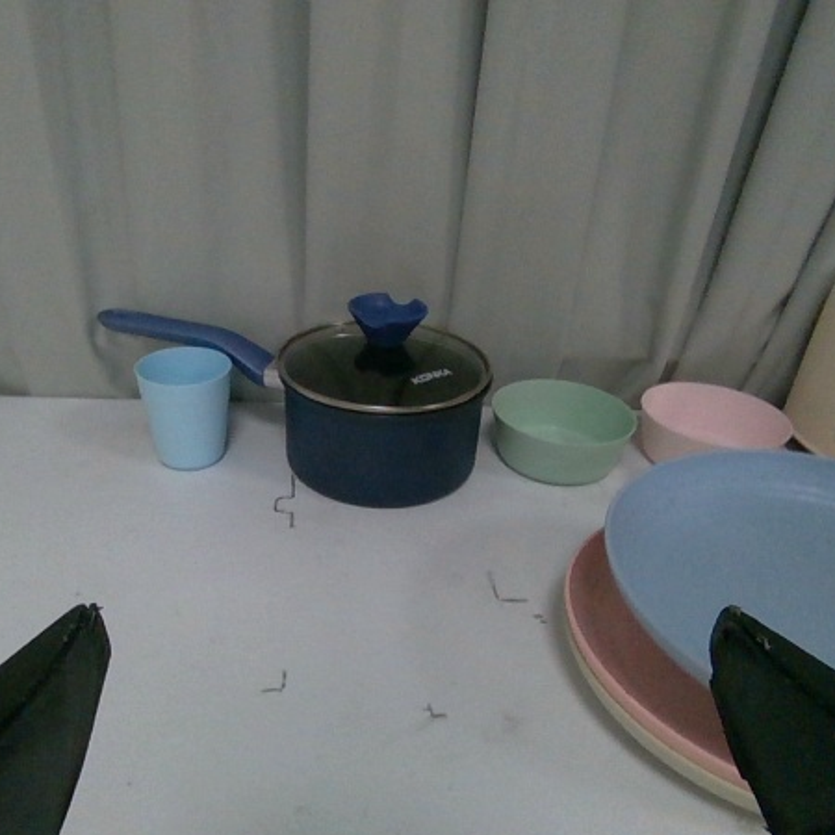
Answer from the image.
Question: hmm, the blue plate at [791, 557]... left of my hand or right?
Answer: right

Question: Along the gripper's forward direction, how far do the fingertips have left to the blue plate at [791, 557]? Answer in cm.
Answer: 27.0

